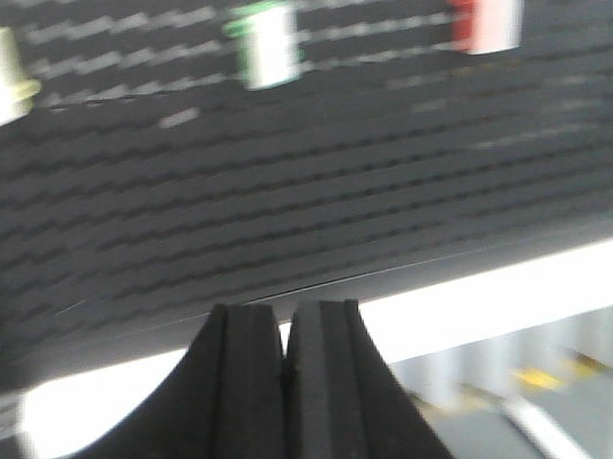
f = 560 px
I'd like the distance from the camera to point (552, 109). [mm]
about 359 millimeters

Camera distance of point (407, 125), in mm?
about 328 millimeters

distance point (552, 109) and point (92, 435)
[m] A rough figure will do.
about 0.33 meters

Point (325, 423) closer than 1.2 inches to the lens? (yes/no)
no

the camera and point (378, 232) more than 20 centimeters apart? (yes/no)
yes

